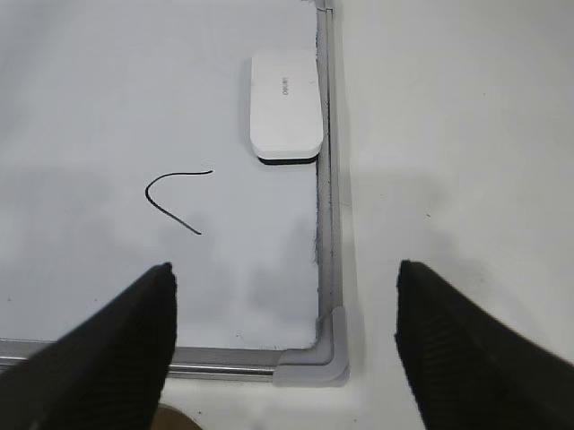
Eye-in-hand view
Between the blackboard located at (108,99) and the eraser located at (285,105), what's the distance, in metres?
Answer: Just about 0.170 metres.
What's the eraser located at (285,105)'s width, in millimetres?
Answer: Looks like 63 millimetres.
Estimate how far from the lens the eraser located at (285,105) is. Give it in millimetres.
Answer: The eraser located at (285,105) sits about 404 millimetres away.
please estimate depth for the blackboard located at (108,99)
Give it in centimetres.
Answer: I'd estimate 42.2 centimetres.
